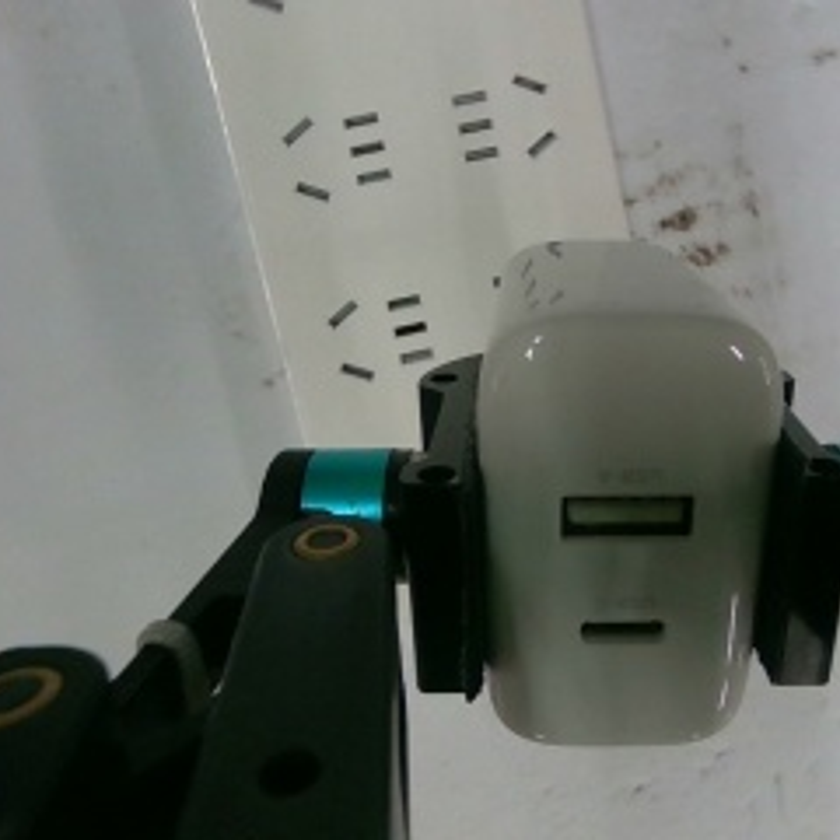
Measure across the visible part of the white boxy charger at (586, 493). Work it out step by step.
True span ≈ 3.2 cm
Opposite edges: (488, 493), (768, 493)
Apparent span = 768 - 488 = 280 px
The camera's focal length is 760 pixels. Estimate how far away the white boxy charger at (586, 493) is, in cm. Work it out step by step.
Distance = focal length · true span / apparent span = 760 · 3.2 / 280 = 8.7 cm
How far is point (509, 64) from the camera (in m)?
0.174
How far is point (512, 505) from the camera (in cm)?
8.6
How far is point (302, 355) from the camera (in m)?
0.178
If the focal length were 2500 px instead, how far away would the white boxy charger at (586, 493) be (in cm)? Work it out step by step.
Distance = focal length · true span / apparent span = 2500 · 3.2 / 280 = 28.6 cm
